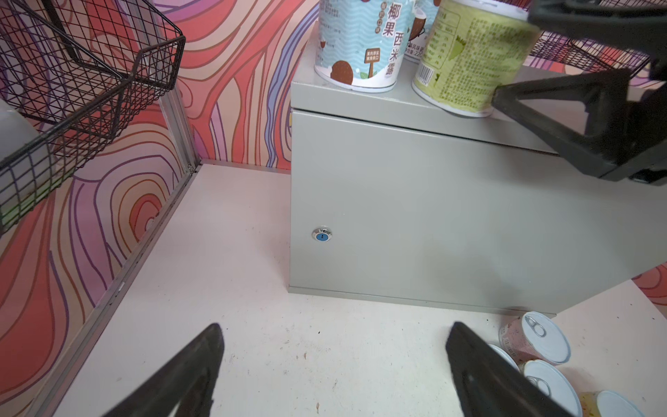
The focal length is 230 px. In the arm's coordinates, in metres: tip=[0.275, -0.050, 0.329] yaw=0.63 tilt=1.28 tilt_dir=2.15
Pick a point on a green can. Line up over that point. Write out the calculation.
Green can: pixel (483, 38)
Where the gripper would land: below the image
Error right in the image ≈ 0.087 m
Error up in the image ≈ 0.150 m
Image right, in the arm's axes = (cos(yaw), sin(yaw)) = (cos(0.63), sin(0.63)) = (0.808, 0.589)
Image up, in the arm's axes = (-sin(yaw), cos(yaw)) = (-0.589, 0.808)
Move = error right × image right + error up × image up = 0.087 × (0.808, 0.589) + 0.150 × (-0.589, 0.808) = (-0.018, 0.172) m
New position = tip + move = (0.275, -0.050) + (-0.018, 0.172) = (0.257, 0.122) m
Length of the move = √((-0.018)² + 0.172²) = 0.173 m
Lined up to begin with (within 0.02 m)? 0.173 ≥ 0.02, so no
